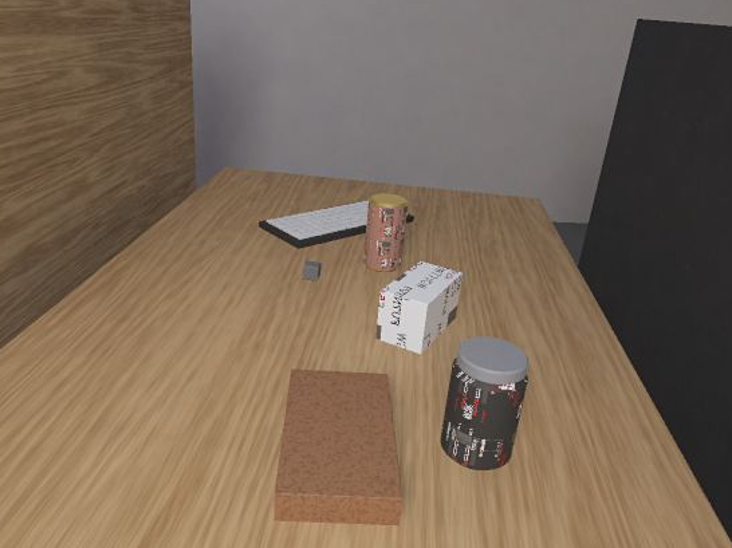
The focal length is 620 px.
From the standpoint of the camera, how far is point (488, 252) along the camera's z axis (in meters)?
1.186

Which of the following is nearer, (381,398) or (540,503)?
(540,503)

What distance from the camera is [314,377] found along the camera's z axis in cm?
69.8

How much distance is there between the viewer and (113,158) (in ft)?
3.807

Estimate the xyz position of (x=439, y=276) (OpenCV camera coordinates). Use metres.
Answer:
(0.103, 0.004, 0.877)

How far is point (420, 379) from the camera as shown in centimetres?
76.9

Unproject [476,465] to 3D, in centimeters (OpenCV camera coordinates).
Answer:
(11.0, 19.0, 61.8)

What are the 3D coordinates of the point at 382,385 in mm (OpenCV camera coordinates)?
(19, 125, 695)

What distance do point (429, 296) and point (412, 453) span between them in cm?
23.5

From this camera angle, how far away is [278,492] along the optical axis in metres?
0.533

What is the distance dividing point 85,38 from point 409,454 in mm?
857

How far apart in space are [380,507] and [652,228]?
0.869 metres

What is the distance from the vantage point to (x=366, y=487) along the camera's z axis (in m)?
0.549

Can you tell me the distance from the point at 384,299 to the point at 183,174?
89.9 cm

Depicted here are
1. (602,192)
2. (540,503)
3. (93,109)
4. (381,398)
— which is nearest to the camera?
(540,503)

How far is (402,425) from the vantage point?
68.4 cm

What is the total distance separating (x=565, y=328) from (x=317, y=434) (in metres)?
0.473

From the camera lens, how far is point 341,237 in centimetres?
118.6

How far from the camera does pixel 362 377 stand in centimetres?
70.6

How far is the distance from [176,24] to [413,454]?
1.158 meters

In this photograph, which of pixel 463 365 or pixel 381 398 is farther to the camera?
pixel 381 398

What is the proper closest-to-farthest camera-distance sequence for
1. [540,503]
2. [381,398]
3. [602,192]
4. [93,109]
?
[540,503] < [381,398] < [93,109] < [602,192]
